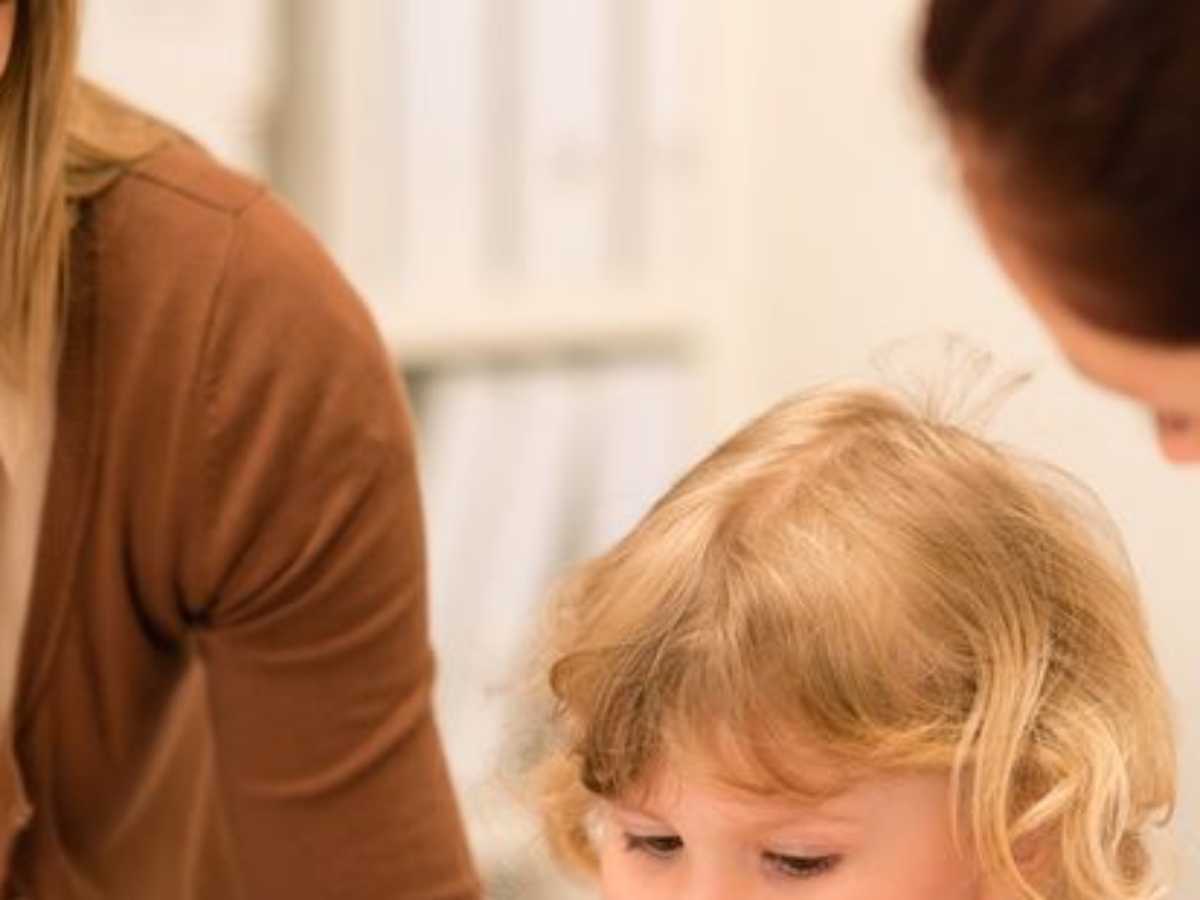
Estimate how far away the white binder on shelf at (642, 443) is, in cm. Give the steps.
Edge pixels: (613, 364), (602, 553)
Actual span ≈ 19.8 cm
Span in the image = sqrt((613 - 602)^2 + (553 - 364)^2) = 189 px
Focal length ≈ 3430 px
Depth = focal length * actual span / span in the image = 3430 * 19.8 / 189 = 359.3 cm
